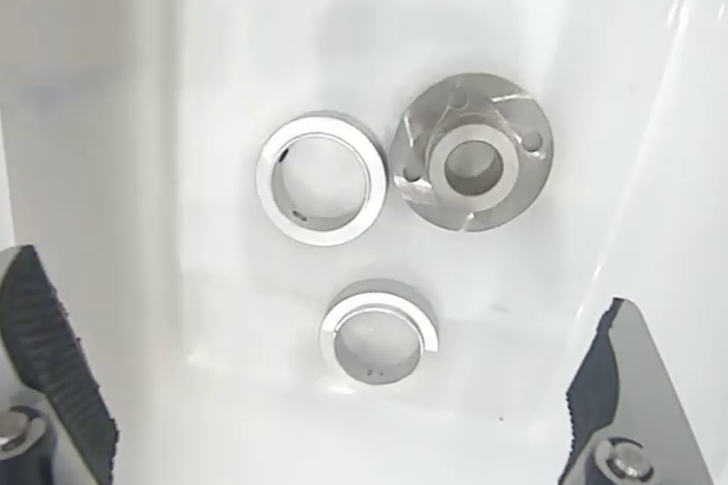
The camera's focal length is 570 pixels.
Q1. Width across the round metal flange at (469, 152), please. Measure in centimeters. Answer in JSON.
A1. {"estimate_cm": 5.5}

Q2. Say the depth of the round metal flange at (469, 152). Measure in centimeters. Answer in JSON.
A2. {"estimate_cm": 19.0}

